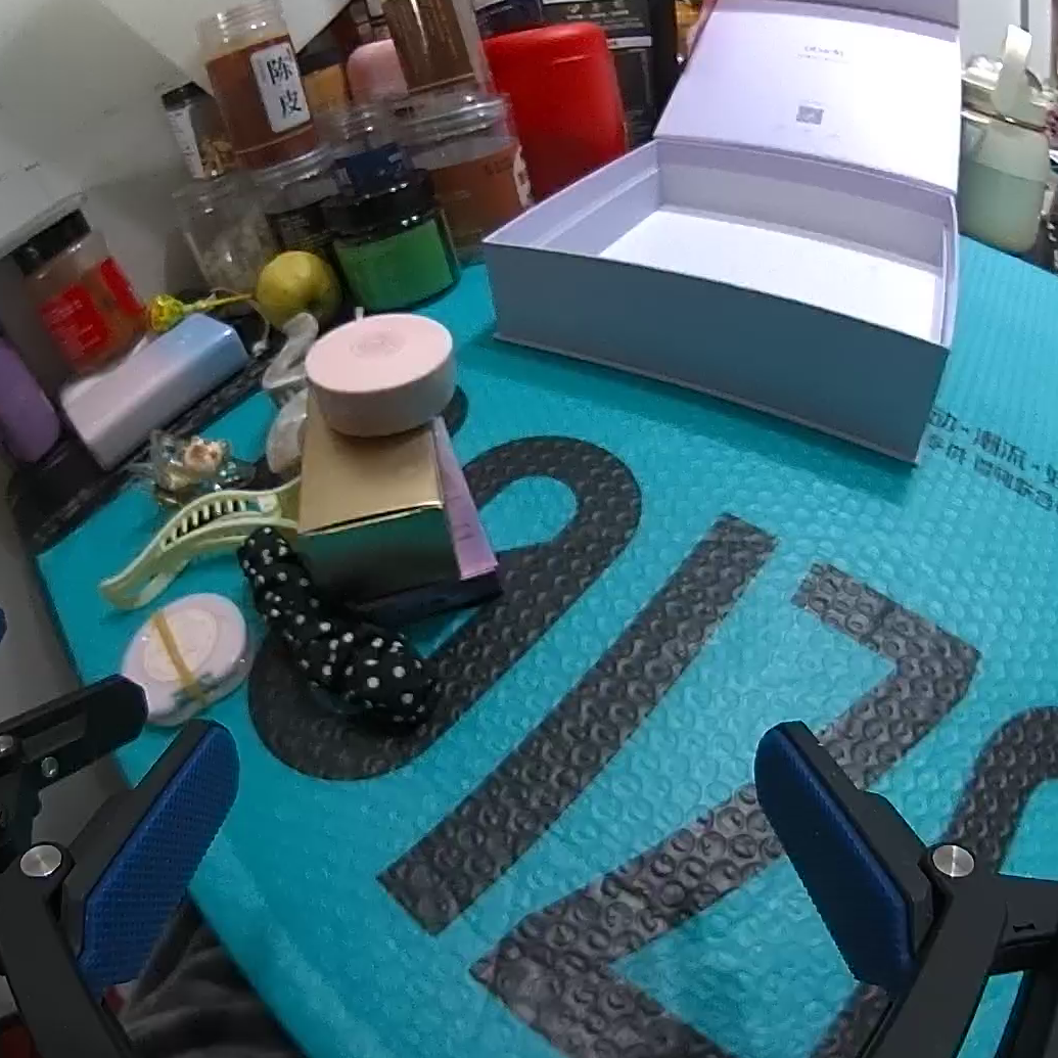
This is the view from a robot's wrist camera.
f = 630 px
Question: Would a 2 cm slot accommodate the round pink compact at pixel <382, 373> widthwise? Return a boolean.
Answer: false

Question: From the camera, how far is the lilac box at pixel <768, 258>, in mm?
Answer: approximately 344 mm

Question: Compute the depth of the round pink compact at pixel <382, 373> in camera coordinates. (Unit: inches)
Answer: approximately 7 in

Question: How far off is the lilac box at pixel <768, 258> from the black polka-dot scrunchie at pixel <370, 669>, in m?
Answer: approximately 0.34 m

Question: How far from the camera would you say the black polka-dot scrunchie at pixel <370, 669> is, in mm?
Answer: approximately 183 mm

